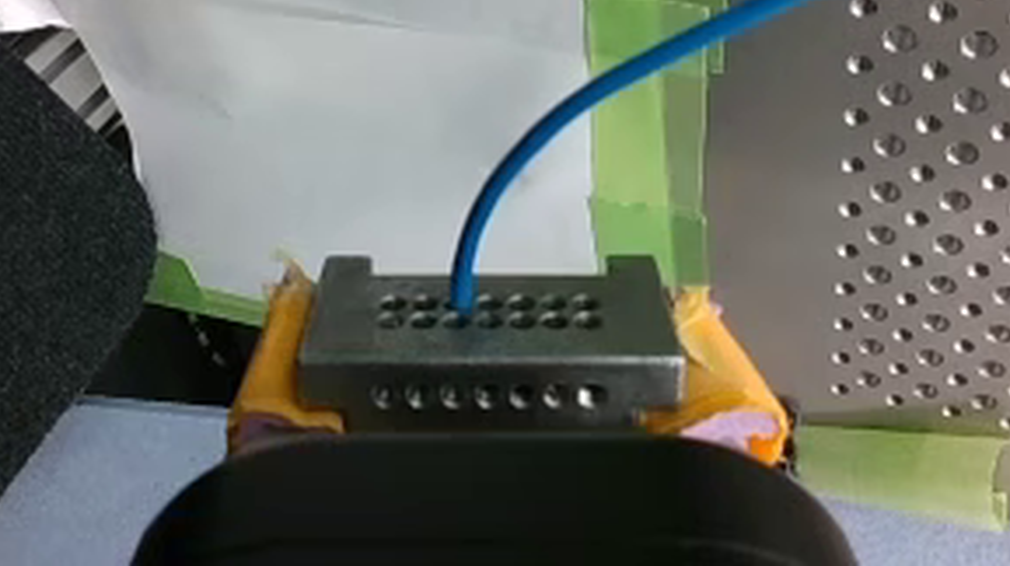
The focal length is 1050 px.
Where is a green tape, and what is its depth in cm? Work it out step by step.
Position in the image: (920, 473)
Opposite edges: (802, 470), (994, 483)
Size in the image = sqrt((994 - 802)^2 + (483 - 470)^2) = 192 px
Physical size ≈ 7.4 cm
Distance = focal length * physical size / size in the image = 1050 * 7.4 / 192 = 40.5 cm
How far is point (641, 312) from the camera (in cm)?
12.4
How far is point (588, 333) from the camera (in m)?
0.120
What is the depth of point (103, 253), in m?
0.523
